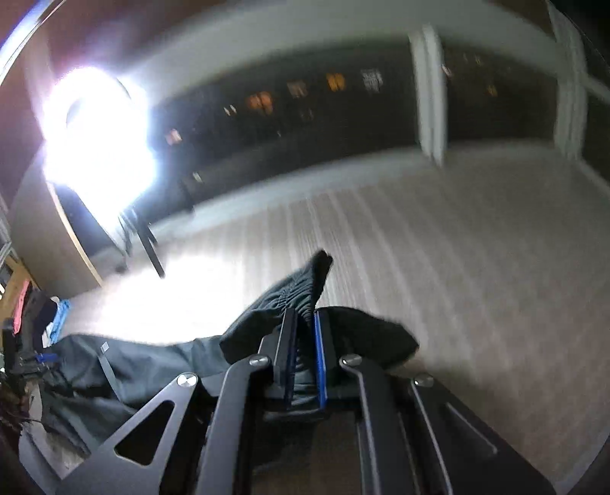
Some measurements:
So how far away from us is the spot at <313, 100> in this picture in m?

0.429 metres

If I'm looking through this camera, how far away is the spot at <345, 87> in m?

0.409 metres

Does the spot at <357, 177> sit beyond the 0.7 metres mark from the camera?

no

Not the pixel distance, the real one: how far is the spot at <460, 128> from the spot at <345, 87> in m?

0.333 metres

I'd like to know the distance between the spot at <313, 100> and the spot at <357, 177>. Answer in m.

0.202 metres

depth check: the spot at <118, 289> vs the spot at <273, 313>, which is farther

the spot at <118, 289>

